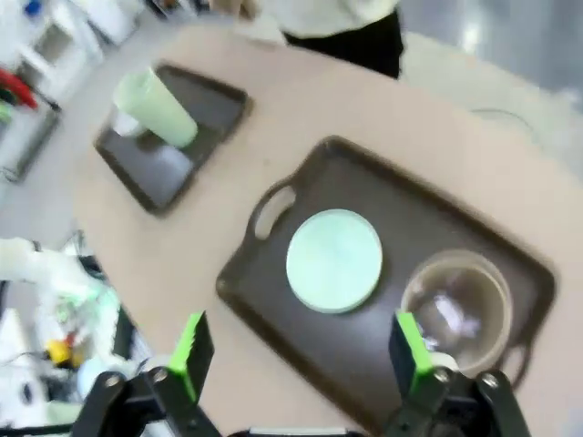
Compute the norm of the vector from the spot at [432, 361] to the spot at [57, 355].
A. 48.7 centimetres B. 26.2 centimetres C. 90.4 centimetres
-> C
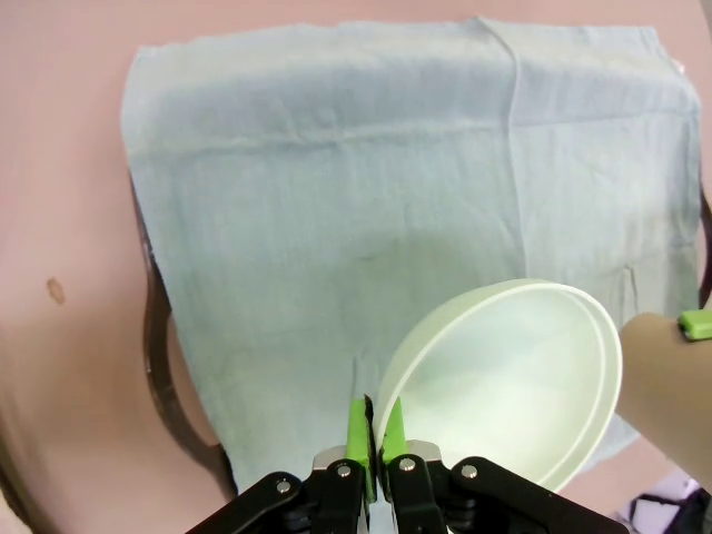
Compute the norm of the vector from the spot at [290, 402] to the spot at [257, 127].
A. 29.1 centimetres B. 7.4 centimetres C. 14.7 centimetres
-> C
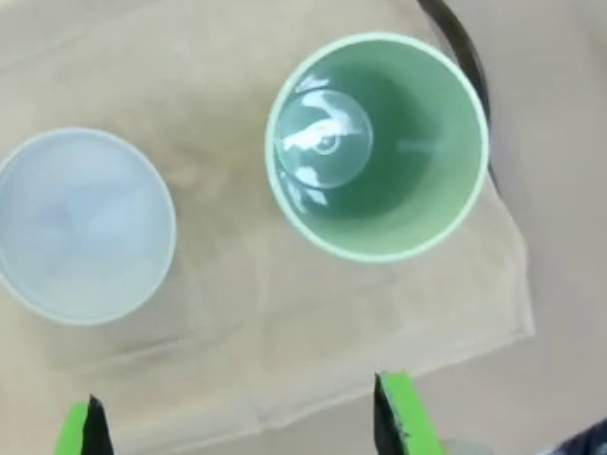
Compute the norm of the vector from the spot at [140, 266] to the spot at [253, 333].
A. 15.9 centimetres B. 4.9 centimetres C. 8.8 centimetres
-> C
